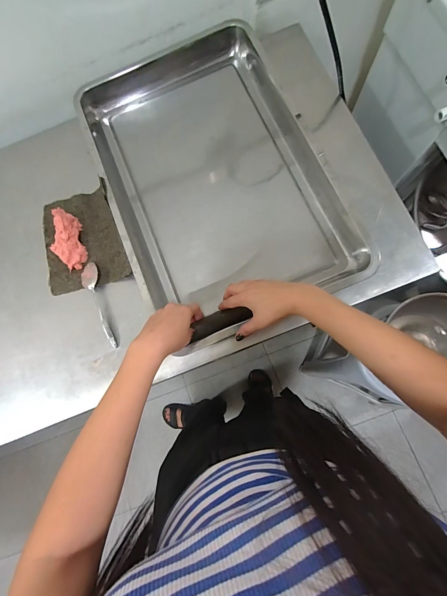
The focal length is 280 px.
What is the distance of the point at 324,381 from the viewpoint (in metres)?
1.28

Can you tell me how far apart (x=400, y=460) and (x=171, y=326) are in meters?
1.26

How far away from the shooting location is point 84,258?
55.0cm

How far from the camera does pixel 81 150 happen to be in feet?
1.91

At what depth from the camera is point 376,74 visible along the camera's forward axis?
0.71m

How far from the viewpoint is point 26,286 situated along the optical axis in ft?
1.83

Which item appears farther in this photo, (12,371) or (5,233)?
(5,233)

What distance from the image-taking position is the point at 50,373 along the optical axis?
524 millimetres

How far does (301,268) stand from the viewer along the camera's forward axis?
20.38 inches

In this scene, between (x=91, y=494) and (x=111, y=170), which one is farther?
(x=111, y=170)

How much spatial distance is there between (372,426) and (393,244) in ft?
3.35

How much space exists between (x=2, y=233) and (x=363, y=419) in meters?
1.36

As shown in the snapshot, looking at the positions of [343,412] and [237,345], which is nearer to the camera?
[237,345]

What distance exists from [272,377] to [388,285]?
2.724 ft

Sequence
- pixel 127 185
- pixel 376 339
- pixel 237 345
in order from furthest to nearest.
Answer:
pixel 127 185
pixel 237 345
pixel 376 339

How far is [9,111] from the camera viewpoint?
59.4 centimetres

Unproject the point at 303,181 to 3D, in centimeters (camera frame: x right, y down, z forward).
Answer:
(15.3, -22.3, 53.9)

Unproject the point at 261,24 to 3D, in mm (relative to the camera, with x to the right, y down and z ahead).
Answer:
(83, -595, 611)

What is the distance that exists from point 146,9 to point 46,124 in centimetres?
31.4

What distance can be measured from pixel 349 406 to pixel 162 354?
3.679 feet

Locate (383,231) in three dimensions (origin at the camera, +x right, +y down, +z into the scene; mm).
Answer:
(295, -123, 518)

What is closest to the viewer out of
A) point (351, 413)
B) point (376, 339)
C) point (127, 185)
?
point (376, 339)

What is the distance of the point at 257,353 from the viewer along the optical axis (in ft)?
4.24
